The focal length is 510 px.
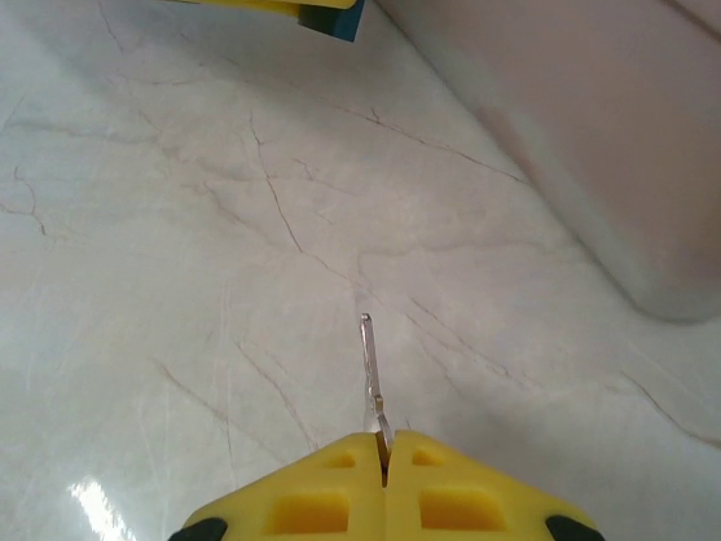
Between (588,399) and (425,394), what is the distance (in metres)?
0.038

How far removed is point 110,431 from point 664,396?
5.42 inches

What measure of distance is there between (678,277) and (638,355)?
0.87 inches

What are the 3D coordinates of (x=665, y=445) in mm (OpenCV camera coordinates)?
(68, 39, 110)

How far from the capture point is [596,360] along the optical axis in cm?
12.1

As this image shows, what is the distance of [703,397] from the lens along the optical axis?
113 millimetres

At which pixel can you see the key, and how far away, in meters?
(373,373), 0.126 meters

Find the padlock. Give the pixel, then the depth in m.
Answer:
(346, 21), 0.127 m

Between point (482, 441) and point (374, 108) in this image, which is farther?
point (374, 108)

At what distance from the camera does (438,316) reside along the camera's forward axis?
0.435 feet

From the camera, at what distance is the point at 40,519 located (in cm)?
12.7

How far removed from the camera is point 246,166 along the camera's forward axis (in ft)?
0.547

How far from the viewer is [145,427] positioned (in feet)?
0.436

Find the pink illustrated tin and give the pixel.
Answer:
(615,127)

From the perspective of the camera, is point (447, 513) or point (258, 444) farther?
point (258, 444)

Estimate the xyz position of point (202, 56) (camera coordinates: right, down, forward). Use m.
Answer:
(-0.060, -0.082, 0.195)

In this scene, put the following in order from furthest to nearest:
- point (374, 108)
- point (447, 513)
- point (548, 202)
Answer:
point (374, 108) → point (548, 202) → point (447, 513)

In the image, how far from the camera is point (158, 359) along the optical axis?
141mm

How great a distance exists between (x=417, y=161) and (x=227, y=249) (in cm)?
6.4

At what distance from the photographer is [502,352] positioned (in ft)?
0.412
